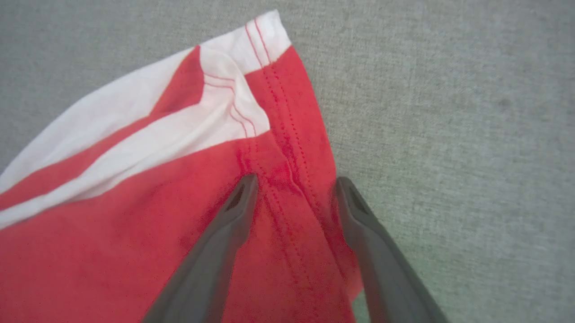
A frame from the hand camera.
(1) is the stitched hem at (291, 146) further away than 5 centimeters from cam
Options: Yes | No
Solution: Yes
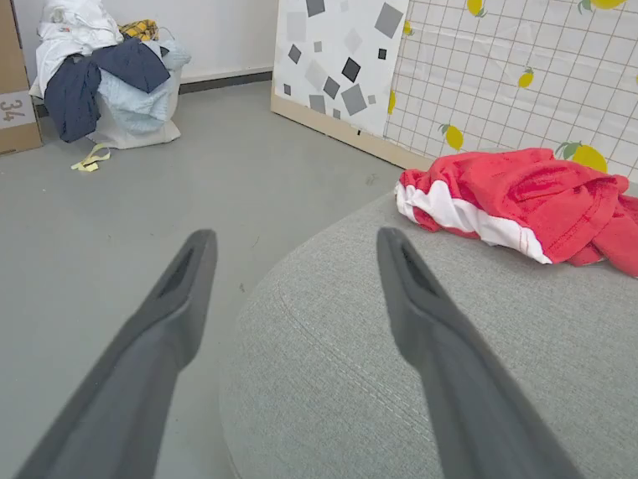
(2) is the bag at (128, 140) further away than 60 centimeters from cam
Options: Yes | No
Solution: Yes
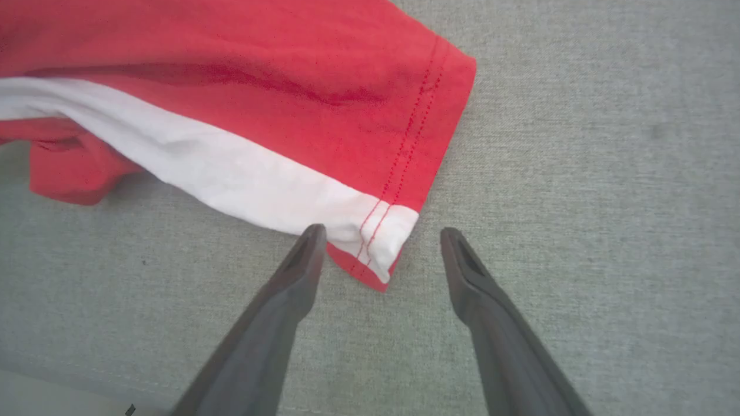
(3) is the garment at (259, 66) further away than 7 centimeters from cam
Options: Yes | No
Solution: Yes
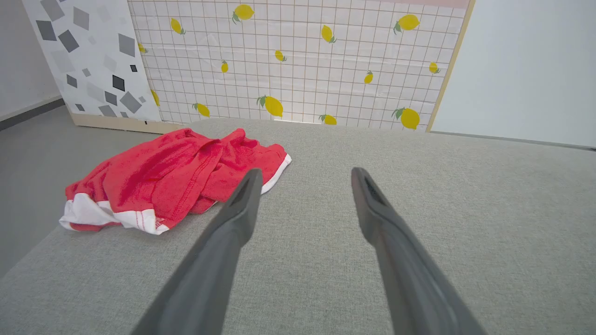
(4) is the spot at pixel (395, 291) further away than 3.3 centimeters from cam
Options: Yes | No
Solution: Yes
